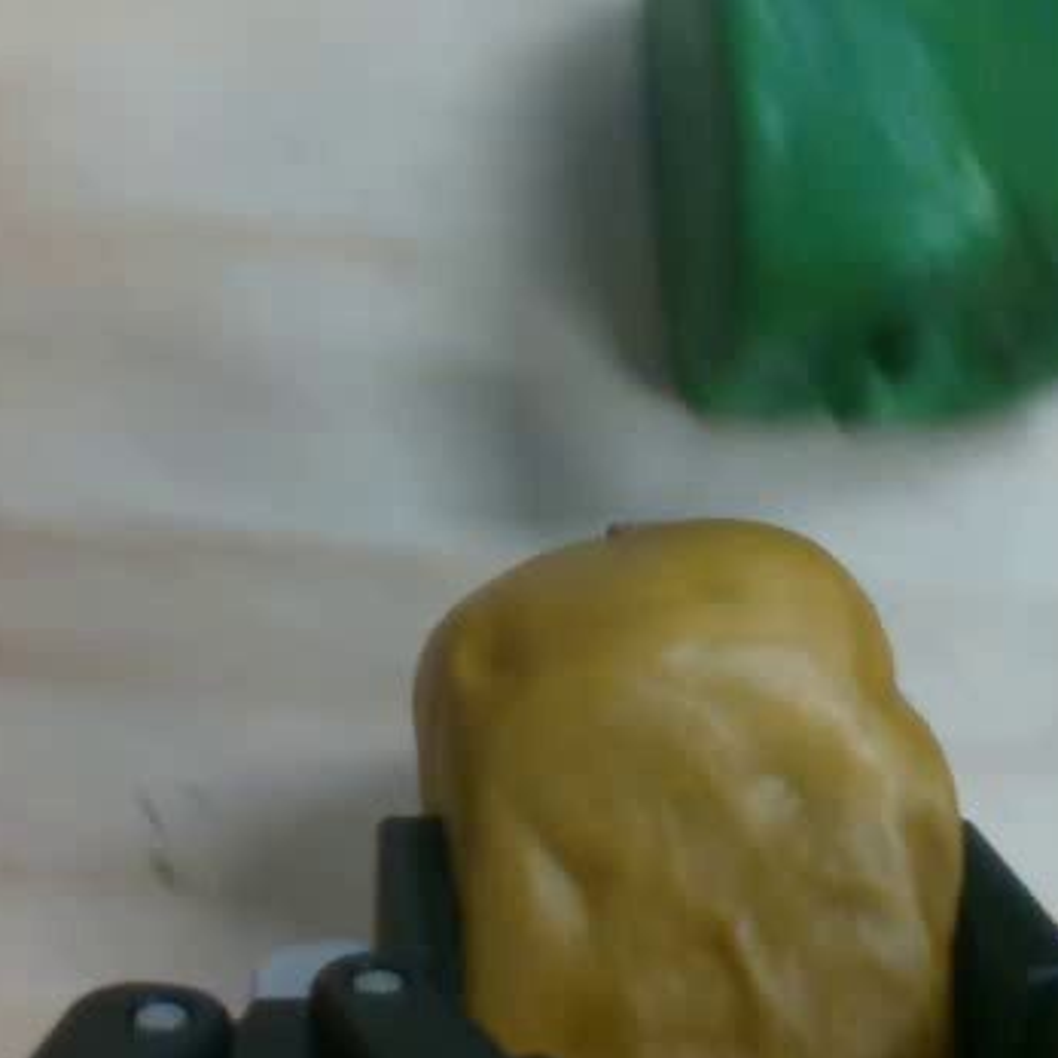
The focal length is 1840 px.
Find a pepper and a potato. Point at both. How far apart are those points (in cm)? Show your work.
Pepper: pixel (934, 138), depth ≈ 21.8 cm
Potato: pixel (687, 794), depth ≈ 15.7 cm
Difference across the image ≈ 8.0 cm
Depth difference = 21.8 − 15.7 = 6.1 cm
Total distance = √(difference across the image² + depth difference²) = √(8.0² + 6.1²) = 10.1 cm
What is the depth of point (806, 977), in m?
0.152
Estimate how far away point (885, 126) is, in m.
0.219
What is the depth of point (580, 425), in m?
0.270
